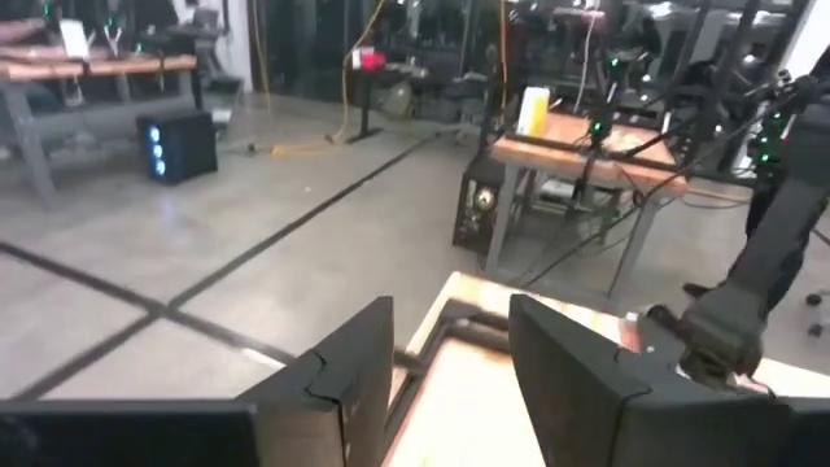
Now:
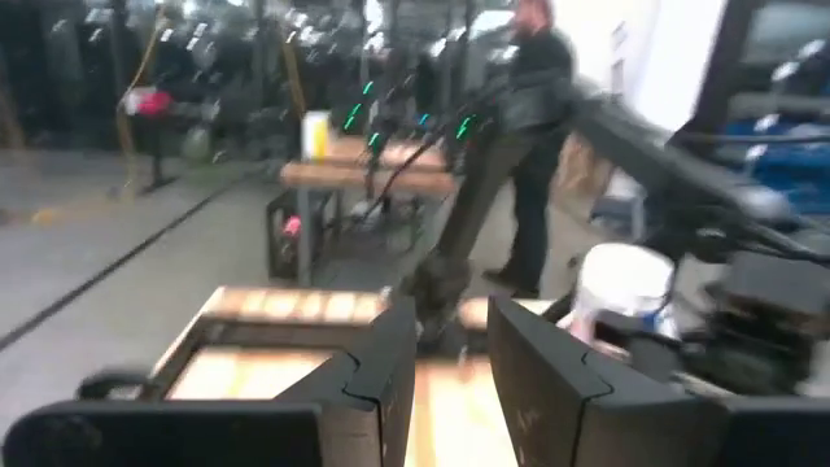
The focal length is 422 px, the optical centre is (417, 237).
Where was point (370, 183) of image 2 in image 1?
[588, 170]
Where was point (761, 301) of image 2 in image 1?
out of view
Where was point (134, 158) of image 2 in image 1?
[346, 109]
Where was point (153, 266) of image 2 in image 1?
[354, 211]
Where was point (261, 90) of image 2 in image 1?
[464, 51]
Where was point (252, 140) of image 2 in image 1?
[447, 102]
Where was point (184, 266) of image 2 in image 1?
[379, 216]
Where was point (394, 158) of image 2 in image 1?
[615, 147]
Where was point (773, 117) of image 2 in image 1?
out of view
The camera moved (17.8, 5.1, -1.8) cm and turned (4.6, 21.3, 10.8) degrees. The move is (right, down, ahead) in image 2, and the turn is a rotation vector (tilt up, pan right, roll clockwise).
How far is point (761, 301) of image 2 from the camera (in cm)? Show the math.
In image 1: out of view, so can't triangulate
Depth by eye ≈ 27.2 cm
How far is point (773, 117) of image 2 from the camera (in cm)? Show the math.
In image 1: out of view, so can't triangulate
Depth by eye ≈ 388.8 cm
